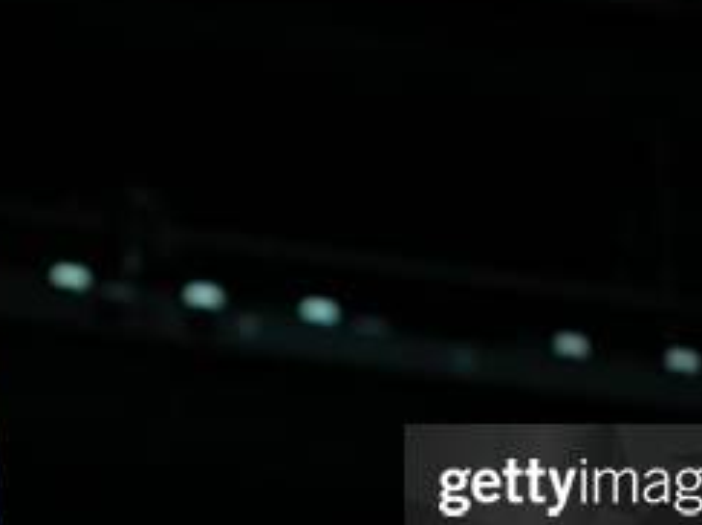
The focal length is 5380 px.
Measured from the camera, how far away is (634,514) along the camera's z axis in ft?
37.9

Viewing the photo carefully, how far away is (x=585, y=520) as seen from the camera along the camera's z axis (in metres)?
11.7

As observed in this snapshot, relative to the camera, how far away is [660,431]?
1267 cm

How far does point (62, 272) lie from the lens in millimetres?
12178
